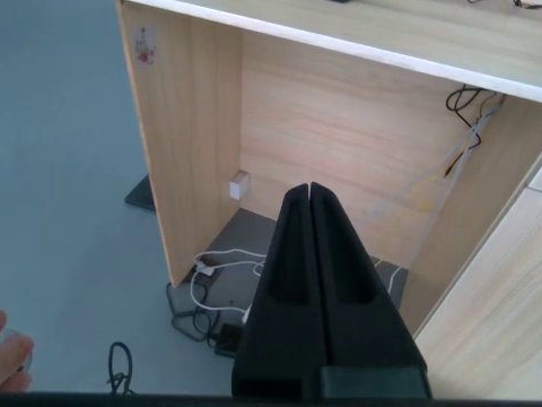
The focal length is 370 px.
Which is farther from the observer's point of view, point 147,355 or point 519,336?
point 147,355

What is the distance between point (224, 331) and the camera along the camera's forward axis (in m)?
1.177

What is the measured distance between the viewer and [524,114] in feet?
2.214

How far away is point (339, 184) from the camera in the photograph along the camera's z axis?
50.84 inches

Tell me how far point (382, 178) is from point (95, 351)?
1.041 meters

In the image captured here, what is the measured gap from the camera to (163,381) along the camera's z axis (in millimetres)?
1089

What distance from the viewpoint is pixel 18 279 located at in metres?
1.313

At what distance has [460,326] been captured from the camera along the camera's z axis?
0.808 m

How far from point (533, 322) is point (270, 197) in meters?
0.944

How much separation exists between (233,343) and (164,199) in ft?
1.587

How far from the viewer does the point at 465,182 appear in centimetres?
94.6

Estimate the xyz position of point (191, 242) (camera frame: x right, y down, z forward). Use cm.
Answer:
(-26.4, 13.6, 130.2)

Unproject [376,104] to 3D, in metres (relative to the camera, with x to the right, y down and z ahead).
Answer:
(0.312, -0.284, 1.069)

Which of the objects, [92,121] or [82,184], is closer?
[82,184]

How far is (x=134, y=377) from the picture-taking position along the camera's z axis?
1.096 m

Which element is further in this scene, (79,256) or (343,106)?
(79,256)

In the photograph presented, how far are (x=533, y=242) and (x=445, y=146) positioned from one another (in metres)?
0.502

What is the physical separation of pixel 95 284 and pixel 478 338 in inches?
46.17

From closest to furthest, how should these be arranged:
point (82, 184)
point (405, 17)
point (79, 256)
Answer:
1. point (405, 17)
2. point (79, 256)
3. point (82, 184)

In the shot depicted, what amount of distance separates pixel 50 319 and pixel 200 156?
0.710 m

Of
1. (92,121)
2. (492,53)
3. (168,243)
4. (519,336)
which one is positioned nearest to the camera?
(492,53)

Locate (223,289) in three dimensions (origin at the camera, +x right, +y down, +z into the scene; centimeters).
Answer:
(-15.7, 30.3, 130.9)

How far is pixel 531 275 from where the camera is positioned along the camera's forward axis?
0.656 meters
